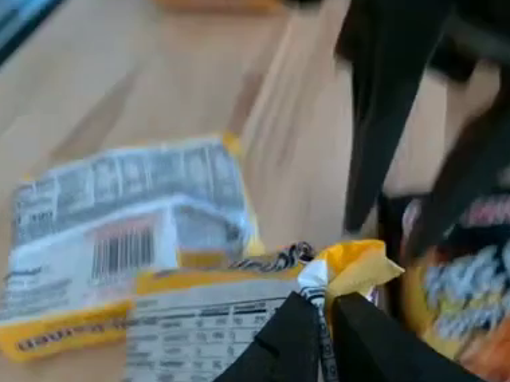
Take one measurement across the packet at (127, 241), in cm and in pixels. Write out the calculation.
Real span ≈ 12.2 cm
Edge pixels: (8, 268), (251, 214)
Span in the image = sqrt((251 - 8)^2 + (268 - 214)^2) = 249 px
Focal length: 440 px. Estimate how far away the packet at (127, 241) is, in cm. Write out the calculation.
Distance from the camera = focal length * real span / span in the image = 440 * 12.2 / 249 = 21.6 cm
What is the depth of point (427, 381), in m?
0.062
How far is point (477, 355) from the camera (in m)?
0.168
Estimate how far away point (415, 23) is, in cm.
13.2
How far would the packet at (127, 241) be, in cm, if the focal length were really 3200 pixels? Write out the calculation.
Distance from the camera = focal length * real span / span in the image = 3200 * 12.2 / 249 = 156.8 cm
